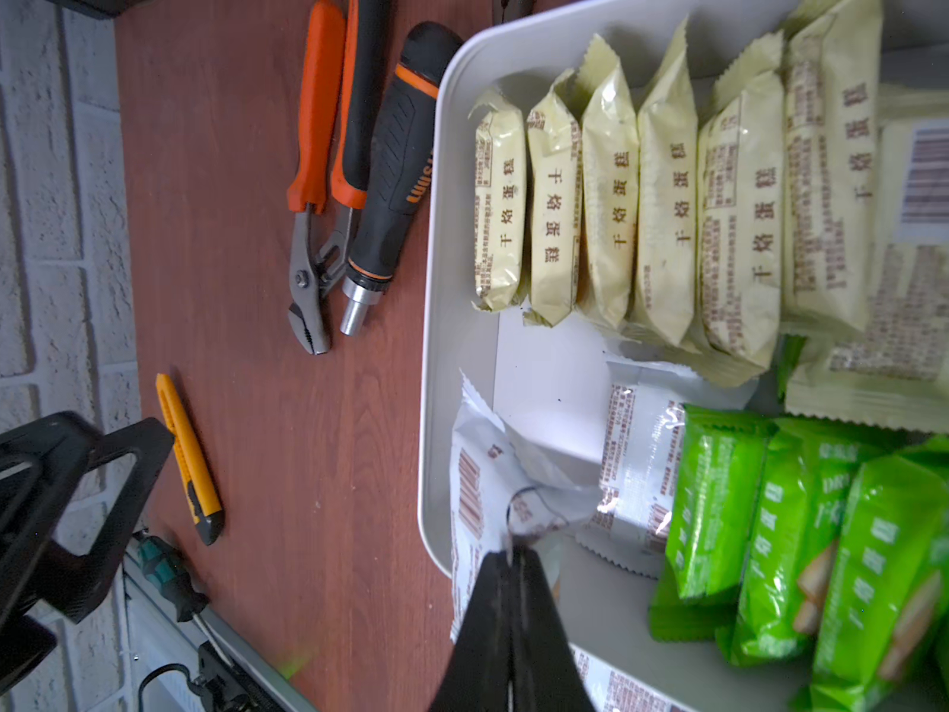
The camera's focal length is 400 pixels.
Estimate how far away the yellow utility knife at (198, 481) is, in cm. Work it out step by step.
True span: about 15.8 cm
Edges: (167, 374), (216, 540)
Span in pixels = sqrt((216 - 167)^2 + (540 - 374)^2) = 173 px
Distance = focal length * true span / span in pixels = 400 * 15.8 / 173 = 36.5 cm
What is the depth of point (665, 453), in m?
0.160
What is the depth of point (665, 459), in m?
0.159
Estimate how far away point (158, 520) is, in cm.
45.8
